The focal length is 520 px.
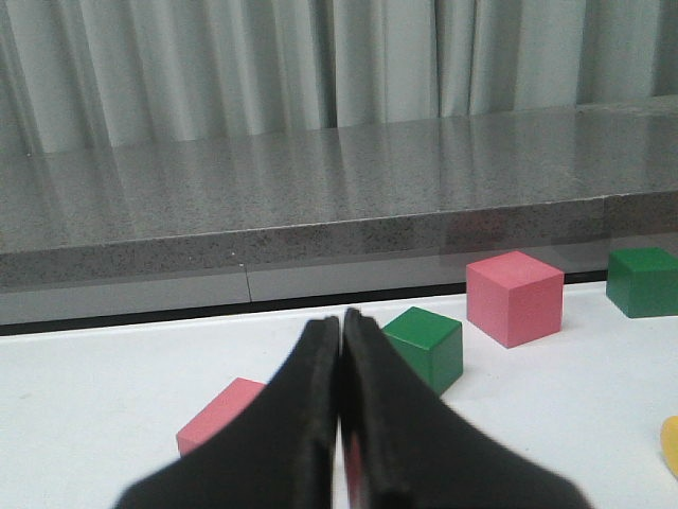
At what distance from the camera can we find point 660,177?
0.56 m

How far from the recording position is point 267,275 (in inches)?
21.93

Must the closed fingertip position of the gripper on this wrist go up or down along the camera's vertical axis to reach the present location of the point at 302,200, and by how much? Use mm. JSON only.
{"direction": "up", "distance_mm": 70}

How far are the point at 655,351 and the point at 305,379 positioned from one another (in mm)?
453

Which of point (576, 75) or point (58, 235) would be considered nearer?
point (58, 235)

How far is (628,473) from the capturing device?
33.0 centimetres

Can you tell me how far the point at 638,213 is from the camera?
20.86 inches

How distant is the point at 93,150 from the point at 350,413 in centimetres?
112.3

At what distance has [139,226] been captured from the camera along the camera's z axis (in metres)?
0.57

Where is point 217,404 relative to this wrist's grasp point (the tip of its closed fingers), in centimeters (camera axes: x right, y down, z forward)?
(-7.6, 7.4, 21.1)

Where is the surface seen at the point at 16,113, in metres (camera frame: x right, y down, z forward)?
(-0.672, -0.247, 1.097)

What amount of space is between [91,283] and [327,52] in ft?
2.28

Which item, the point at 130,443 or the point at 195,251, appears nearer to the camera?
the point at 130,443

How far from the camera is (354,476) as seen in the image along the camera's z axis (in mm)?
92

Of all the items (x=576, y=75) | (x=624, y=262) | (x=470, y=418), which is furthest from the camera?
(x=576, y=75)

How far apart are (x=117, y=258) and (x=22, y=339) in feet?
0.45

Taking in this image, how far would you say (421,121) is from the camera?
1.06 m

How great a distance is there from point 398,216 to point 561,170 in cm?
23.5

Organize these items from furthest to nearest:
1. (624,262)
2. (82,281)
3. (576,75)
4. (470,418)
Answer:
(576,75) → (82,281) → (624,262) → (470,418)

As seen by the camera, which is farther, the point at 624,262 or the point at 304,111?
the point at 304,111

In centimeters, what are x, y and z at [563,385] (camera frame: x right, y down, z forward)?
(17.4, 11.9, 41.1)

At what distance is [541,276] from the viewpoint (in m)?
0.46

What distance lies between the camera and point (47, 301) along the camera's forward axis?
22.13 inches

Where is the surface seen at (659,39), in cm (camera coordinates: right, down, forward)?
(63.8, -38.5, 105.2)

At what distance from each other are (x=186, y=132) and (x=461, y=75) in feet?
1.89

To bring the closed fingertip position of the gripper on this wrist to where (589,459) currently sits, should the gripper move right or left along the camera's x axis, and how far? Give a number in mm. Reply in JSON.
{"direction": "right", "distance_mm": 163}

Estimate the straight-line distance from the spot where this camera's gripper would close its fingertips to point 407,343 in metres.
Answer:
0.29
